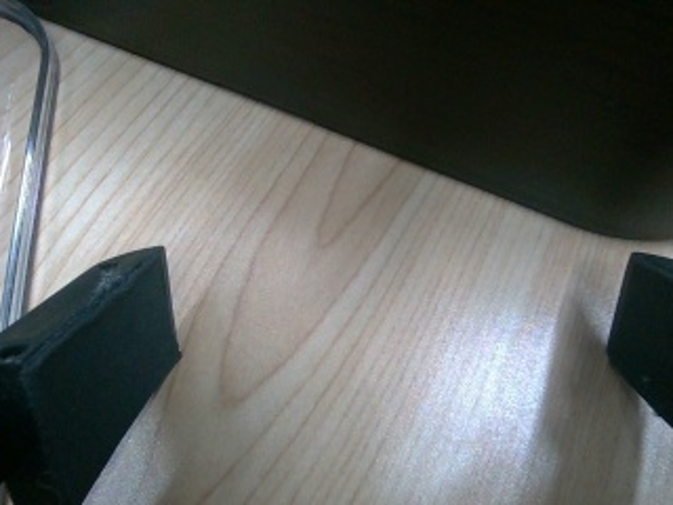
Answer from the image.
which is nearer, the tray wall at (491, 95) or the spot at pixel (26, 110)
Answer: tray wall at (491, 95)
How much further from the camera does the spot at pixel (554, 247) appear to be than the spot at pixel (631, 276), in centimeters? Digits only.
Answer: 2.7
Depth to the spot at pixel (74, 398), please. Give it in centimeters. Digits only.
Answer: 6.2
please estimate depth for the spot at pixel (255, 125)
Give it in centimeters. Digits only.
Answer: 12.0
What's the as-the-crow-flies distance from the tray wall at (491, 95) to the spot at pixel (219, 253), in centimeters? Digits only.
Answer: 6.6
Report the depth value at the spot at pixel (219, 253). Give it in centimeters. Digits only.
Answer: 10.5
